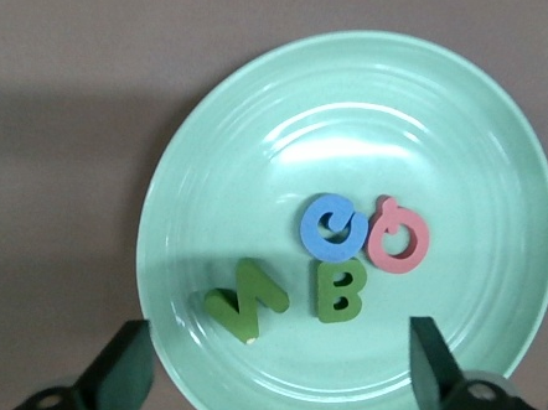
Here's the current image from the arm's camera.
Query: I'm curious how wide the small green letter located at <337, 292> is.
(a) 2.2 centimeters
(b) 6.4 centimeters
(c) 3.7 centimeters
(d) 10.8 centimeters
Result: a
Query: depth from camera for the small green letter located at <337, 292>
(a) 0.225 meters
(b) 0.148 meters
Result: a
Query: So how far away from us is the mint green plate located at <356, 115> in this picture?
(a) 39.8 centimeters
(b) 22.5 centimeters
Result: b
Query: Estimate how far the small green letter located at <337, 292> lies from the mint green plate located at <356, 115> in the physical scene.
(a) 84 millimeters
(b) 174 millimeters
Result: a
